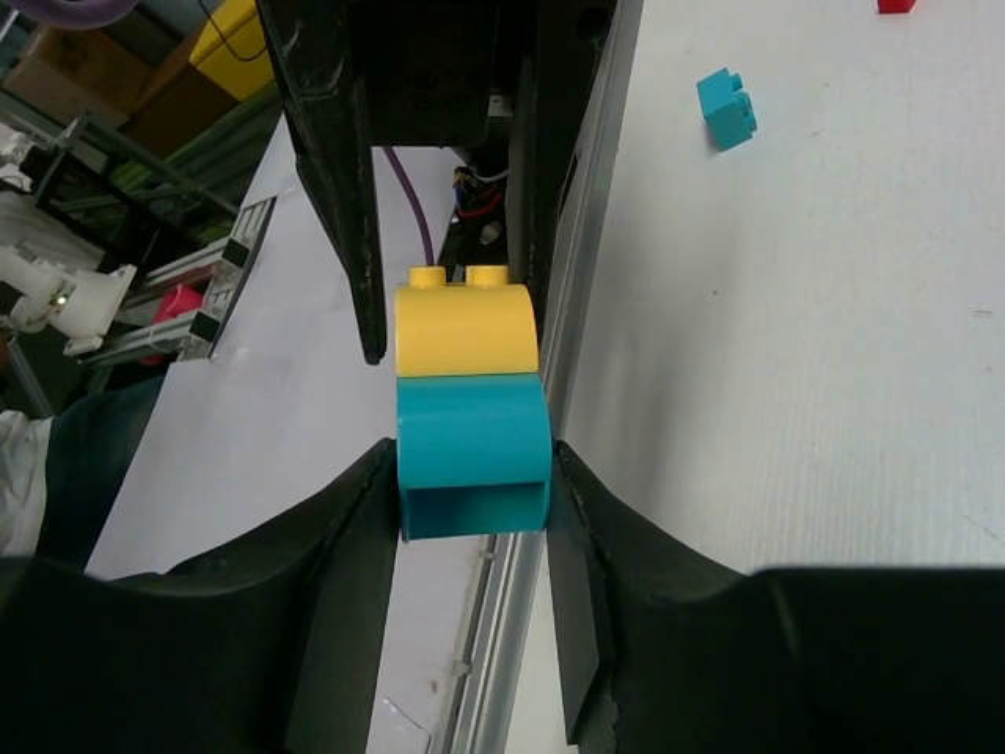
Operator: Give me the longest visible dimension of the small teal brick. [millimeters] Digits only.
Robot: 43
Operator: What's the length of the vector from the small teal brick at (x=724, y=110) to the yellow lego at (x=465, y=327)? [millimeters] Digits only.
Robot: 296
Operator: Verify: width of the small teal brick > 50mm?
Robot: no
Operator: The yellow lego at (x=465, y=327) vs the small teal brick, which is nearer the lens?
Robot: yellow lego
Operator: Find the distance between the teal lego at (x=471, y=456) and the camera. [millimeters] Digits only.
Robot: 126
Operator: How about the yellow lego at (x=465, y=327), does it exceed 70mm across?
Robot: no
